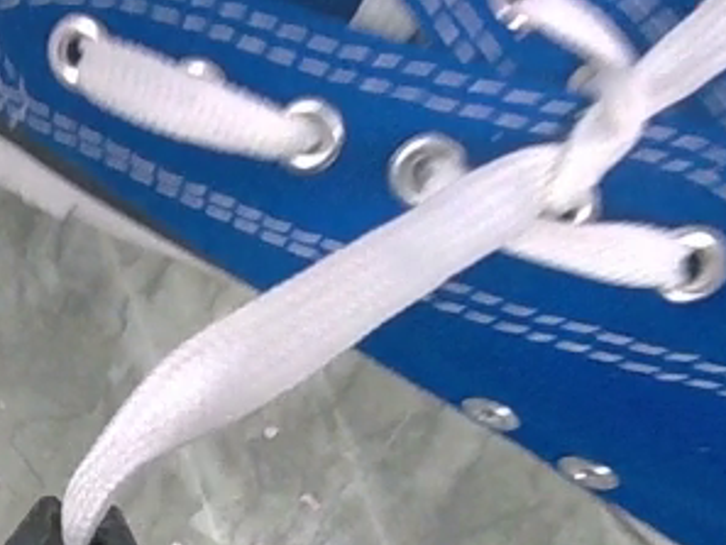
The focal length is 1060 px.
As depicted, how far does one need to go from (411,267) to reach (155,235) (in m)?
0.053

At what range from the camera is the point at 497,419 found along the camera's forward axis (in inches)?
6.47

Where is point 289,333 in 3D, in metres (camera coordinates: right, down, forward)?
(-0.008, 0.007, 0.116)

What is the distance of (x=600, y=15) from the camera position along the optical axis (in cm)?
15.1

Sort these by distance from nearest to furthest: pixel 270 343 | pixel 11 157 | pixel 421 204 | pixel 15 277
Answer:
pixel 270 343
pixel 421 204
pixel 11 157
pixel 15 277

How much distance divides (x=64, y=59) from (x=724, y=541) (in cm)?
11.7

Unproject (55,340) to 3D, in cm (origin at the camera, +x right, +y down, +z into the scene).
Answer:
(-5.6, 1.2, 18.7)

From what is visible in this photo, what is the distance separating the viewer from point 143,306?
0.191m

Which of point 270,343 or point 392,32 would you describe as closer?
point 270,343

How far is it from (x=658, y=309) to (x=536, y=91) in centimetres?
3.2

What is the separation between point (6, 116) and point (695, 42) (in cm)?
9.3

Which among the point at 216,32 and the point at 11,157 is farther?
the point at 11,157

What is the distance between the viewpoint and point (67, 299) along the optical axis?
0.615 feet

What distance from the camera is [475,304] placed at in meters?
0.147

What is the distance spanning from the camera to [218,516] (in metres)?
0.195

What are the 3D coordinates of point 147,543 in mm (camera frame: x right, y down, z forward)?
(-40, 51, 192)

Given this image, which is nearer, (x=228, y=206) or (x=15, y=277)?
(x=228, y=206)

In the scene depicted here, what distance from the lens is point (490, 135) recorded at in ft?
0.465

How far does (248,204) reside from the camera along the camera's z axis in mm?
148

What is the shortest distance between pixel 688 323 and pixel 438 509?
0.244ft

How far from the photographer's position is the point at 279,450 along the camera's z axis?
7.76 inches

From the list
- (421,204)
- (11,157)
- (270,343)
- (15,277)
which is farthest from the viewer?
(15,277)
